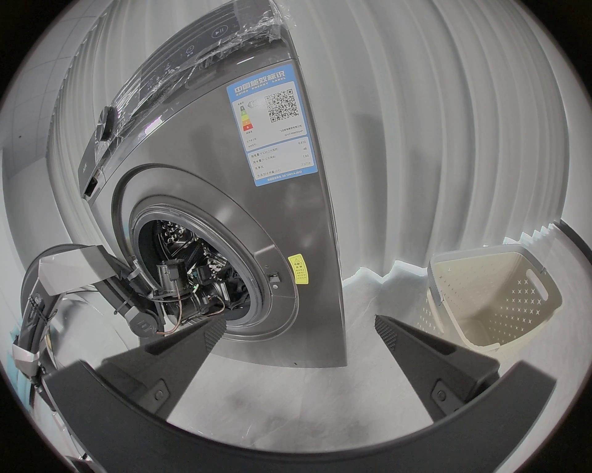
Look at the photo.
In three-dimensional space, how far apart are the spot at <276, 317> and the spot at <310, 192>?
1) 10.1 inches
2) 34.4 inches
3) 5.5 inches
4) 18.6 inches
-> 1)
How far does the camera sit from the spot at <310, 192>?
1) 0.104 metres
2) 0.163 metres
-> 2)
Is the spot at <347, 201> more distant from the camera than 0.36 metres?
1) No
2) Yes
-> 2)
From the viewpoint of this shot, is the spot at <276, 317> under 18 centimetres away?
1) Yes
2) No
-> 2)
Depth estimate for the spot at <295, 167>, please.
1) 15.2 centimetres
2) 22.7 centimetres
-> 1)
